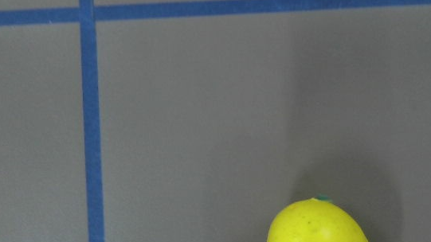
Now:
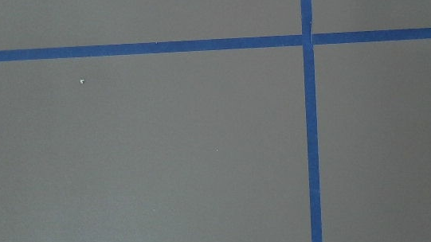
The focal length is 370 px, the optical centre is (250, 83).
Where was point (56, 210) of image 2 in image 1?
out of view
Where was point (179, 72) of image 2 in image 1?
out of view
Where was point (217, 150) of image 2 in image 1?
out of view
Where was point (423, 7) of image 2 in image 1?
out of view
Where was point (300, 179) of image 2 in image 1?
[82, 219]
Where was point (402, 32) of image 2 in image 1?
[232, 2]
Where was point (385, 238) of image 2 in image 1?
out of view
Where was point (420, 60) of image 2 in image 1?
[257, 42]
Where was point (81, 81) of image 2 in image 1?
out of view
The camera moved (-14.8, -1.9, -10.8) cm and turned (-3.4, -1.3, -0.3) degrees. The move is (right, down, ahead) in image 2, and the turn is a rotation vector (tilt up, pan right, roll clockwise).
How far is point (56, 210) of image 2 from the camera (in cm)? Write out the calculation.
Match in image 1: out of view, so can't triangulate
Depth ≈ 35.3 cm
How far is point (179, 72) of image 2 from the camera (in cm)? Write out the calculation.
Match in image 1: out of view, so can't triangulate
Depth ≈ 34.9 cm
